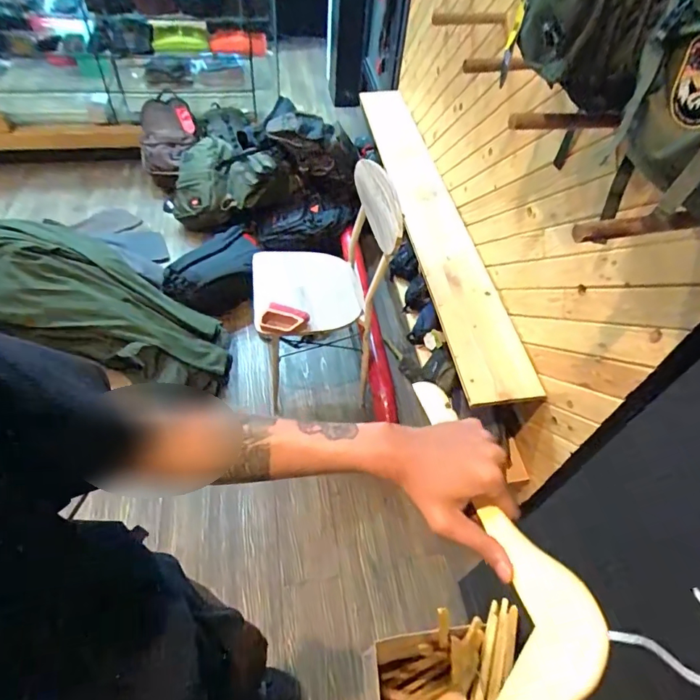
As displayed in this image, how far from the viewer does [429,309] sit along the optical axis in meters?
1.503

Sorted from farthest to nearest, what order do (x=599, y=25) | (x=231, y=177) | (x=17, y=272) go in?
(x=231, y=177)
(x=17, y=272)
(x=599, y=25)

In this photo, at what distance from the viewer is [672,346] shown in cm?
78.9

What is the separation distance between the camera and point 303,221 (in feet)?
7.008

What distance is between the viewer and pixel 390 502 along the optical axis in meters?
1.514

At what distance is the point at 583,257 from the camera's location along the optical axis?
975 mm

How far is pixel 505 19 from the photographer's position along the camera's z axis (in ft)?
3.965

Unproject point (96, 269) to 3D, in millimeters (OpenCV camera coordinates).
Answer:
(-900, -287, 1635)

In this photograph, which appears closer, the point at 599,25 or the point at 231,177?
the point at 599,25

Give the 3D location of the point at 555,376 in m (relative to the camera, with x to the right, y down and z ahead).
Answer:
(0.498, 0.064, 1.115)

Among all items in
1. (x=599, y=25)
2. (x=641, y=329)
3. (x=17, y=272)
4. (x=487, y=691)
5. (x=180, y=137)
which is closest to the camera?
(x=599, y=25)

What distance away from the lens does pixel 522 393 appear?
1.134m

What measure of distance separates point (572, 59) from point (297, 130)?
160.7cm

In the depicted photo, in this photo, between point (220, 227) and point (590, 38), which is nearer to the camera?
point (590, 38)

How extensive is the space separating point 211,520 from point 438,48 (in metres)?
1.770

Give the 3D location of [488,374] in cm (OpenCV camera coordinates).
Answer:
(35.2, 6.2, 117.4)

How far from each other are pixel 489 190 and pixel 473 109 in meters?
0.271

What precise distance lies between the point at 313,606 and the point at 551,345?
987 mm

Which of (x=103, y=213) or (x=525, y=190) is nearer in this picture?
(x=525, y=190)

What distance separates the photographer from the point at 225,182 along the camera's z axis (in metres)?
2.189

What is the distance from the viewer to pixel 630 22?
1.982 ft

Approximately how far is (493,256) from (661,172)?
2.724ft

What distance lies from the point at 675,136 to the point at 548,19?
0.898ft
